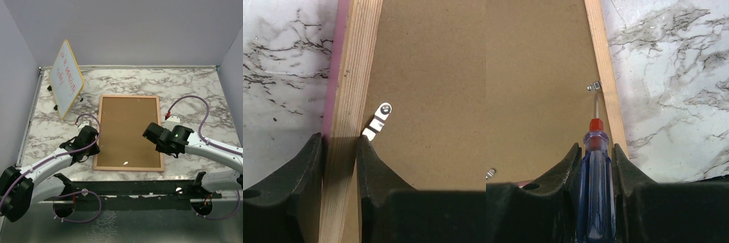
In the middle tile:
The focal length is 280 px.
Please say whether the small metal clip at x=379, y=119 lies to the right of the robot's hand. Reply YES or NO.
YES

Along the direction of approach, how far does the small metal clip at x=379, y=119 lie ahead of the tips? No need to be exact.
approx. 1cm

